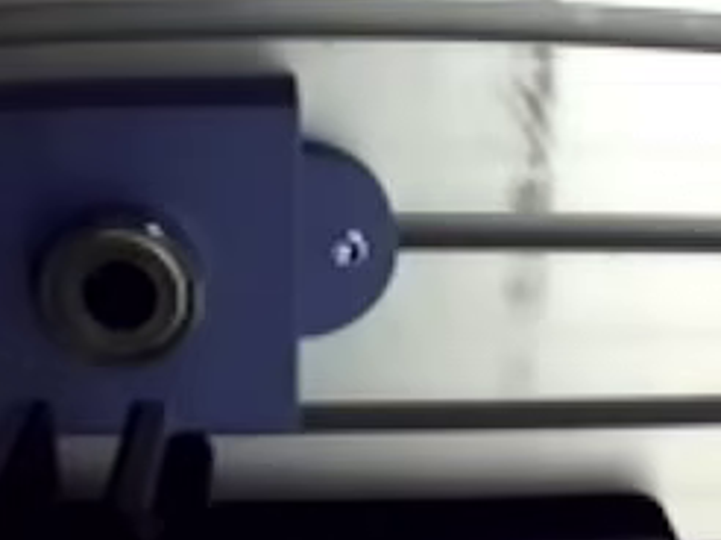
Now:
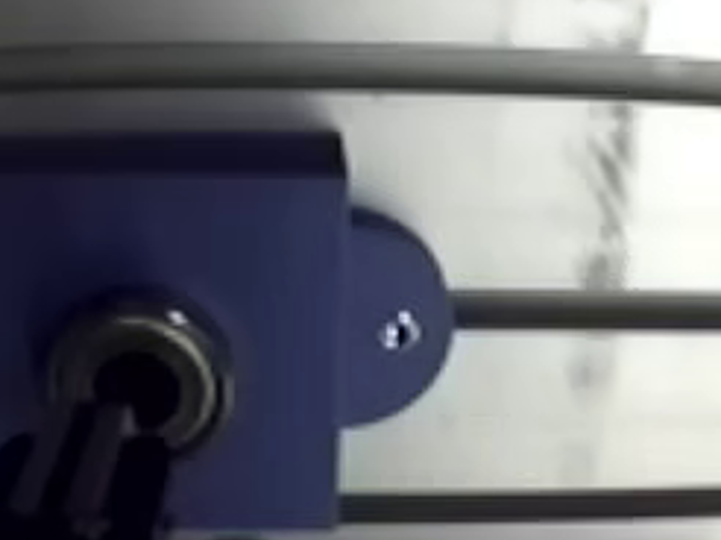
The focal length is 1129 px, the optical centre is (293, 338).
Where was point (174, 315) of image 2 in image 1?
[151, 227]
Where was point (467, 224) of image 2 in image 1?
[408, 154]
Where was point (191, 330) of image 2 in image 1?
[167, 241]
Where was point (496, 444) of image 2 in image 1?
[442, 356]
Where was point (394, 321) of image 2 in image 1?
[345, 239]
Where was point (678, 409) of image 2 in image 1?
[607, 324]
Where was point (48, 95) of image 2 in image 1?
[40, 47]
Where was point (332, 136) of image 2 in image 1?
[288, 78]
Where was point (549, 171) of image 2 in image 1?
[480, 107]
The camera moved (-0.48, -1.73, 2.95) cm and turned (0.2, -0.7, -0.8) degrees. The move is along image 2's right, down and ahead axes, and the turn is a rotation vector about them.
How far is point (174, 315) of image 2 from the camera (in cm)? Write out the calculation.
Same point in image 1: (151, 227)
Lens distortion: small
Corrected for the turn = (151, 227) rotated by (-0.2, 0.7, 0.8) degrees = (167, 229)
Disparity in y = 229 - 315 = -86 px
Pixels from centre = 229 - 338 = -109 px
Depth = (focal length * move down - pixels from centre * move ahead) / disparity = (1129 * (-1.73) - (-109) * 2.95) / (-86) = (-1953.17 - (-321.55)) / (-86) = -1631.62 / (-86) = 19.0 cm
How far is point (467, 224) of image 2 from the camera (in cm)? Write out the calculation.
Same point in image 1: (408, 154)
Lens distortion: small
Corrected for the turn = (408, 154) rotated by (-0.2, 0.7, 0.8) degrees = (424, 160)
Disparity in y = 160 - 224 = -64 px
Pixels from centre = 160 - 338 = -178 px
Depth = (focal length * move down - pixels from centre * move ahead) / disparity = (1129 * (-1.73) - (-178) * 2.95) / (-64) = (-1953.17 - (-525.1)) / (-64) = -1428.07 / (-64) = 22.3 cm
